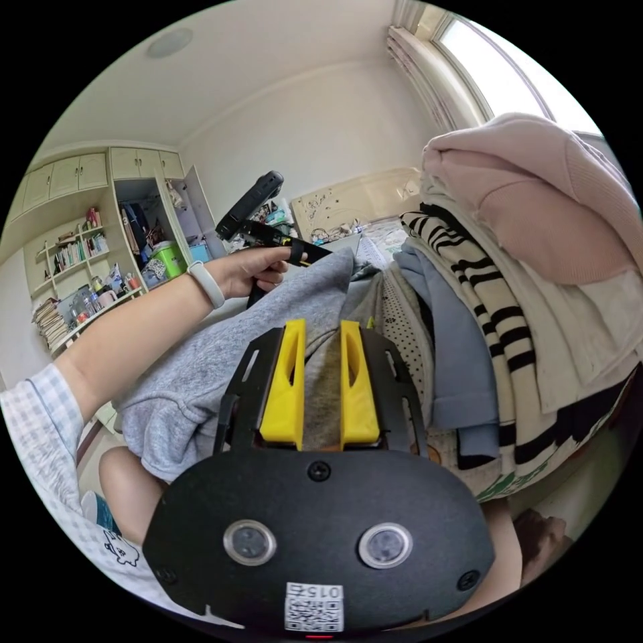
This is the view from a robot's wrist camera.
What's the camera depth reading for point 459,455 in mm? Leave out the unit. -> 93
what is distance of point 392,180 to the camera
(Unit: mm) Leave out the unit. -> 1718
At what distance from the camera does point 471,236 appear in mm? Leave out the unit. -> 144
